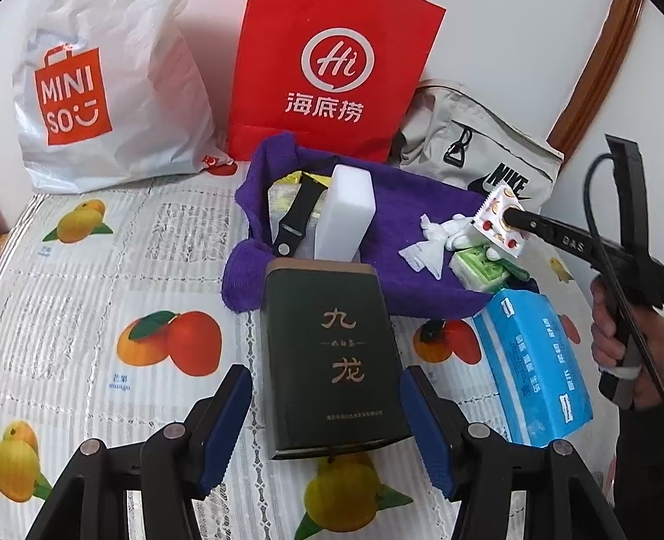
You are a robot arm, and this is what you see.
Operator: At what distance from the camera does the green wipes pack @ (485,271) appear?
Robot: About 30.7 centimetres.
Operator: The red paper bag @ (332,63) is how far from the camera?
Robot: About 29.5 centimetres.
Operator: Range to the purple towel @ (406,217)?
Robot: About 38.3 centimetres.
